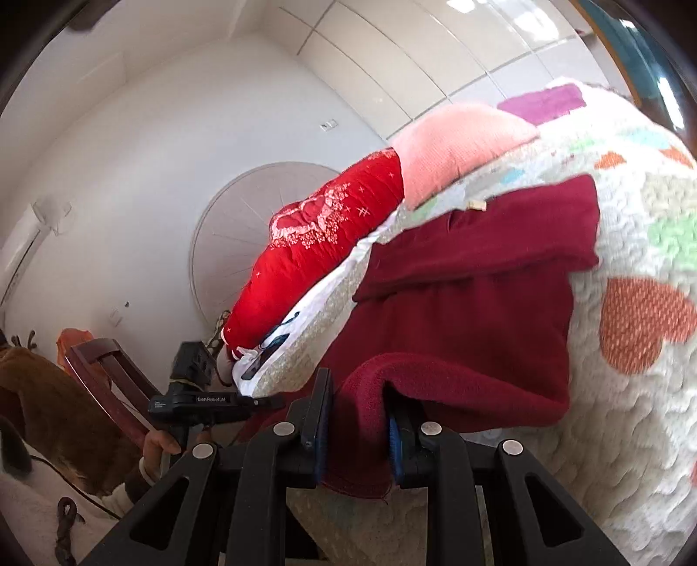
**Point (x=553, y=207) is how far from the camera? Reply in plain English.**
22.4 centimeters from the camera.

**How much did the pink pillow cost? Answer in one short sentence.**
I can't tell what the pink pillow cost from a photo.

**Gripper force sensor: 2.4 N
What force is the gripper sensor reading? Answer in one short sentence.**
The gripper force sensor reads 2.4 N.

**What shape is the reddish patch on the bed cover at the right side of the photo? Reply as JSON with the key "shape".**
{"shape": "heart"}

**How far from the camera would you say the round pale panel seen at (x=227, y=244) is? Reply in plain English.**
Close to 150.4 centimeters.

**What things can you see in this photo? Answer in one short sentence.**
I can see a bed with a quilted cover, a dark red garment, a red cushion, a pink pillow, black gripper jaws, and a hand holding a black device.

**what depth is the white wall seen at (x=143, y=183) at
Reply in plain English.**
119.2 centimeters from the camera.

